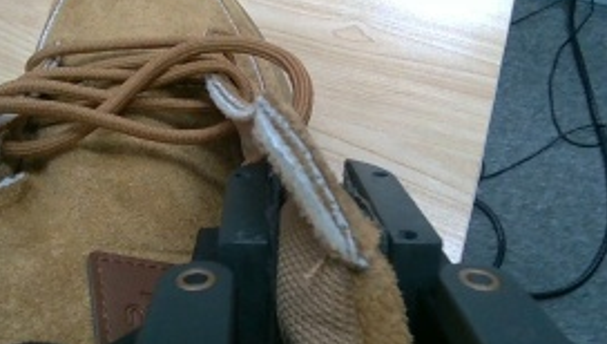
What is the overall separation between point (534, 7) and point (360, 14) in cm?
106.1

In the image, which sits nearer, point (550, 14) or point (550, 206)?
point (550, 206)

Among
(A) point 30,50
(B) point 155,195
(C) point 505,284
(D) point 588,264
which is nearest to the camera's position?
(C) point 505,284

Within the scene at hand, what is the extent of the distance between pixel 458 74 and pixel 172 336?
0.23 m

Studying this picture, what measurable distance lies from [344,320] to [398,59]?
0.689ft

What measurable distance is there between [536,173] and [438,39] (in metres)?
0.82

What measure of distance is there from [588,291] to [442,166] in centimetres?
82.4

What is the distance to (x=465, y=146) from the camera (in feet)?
0.79

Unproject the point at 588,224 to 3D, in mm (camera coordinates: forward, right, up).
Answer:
(951, 533, -99)

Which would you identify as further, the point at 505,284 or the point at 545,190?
the point at 545,190

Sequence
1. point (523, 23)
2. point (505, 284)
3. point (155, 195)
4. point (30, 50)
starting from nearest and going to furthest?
point (505, 284)
point (155, 195)
point (30, 50)
point (523, 23)

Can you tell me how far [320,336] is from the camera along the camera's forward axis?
2.86 inches

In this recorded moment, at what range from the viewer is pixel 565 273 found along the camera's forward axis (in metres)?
0.91

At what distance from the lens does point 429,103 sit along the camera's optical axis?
25.1 cm

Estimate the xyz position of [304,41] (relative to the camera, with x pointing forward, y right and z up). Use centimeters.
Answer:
(26.4, 0.0, 7.1)

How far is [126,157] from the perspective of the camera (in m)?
0.17

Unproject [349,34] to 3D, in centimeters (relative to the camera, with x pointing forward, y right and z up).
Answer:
(26.8, 2.4, 7.5)

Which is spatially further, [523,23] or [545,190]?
[523,23]

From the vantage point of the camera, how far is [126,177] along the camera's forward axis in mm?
161

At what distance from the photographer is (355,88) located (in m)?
0.25

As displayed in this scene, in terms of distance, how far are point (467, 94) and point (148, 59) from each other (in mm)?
162

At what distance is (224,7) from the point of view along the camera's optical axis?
20.2 centimetres

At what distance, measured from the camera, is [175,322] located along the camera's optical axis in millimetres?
62
